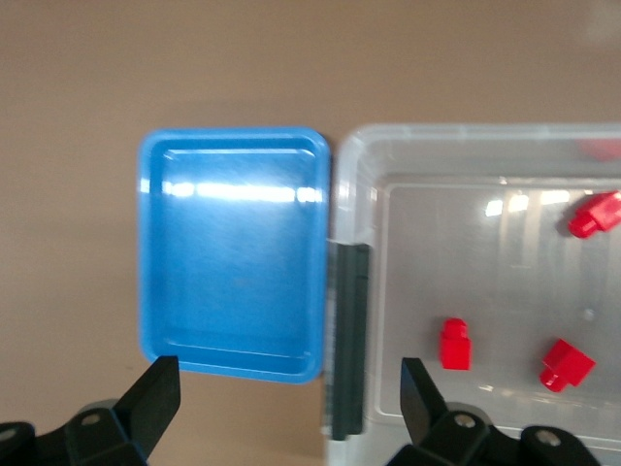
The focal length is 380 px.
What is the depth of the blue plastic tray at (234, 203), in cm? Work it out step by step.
Real size ≈ 32.8 cm
Opposite edges: (234, 129), (234, 375)
Apparent size = 375 - 129 = 246 px
Distance = focal length × real size / apparent size = 380 × 32.8 / 246 = 50.7 cm
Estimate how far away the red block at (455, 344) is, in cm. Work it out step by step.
Real size ≈ 5.9 cm
Opposite edges: (455, 318), (455, 369)
Apparent size = 369 - 318 = 51 px
Distance = focal length × real size / apparent size = 380 × 5.9 / 51 = 44.0 cm
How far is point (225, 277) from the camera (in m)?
0.529
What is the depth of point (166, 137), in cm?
50.6
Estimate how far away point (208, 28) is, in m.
0.509
